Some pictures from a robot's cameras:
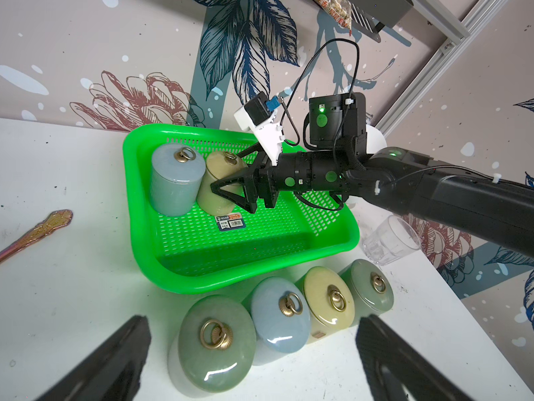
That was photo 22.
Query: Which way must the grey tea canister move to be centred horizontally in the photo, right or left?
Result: Right.
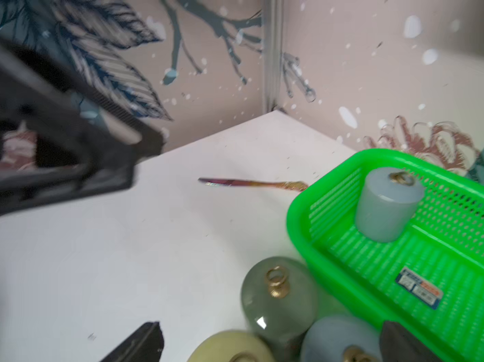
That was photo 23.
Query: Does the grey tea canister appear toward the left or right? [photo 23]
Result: Right.
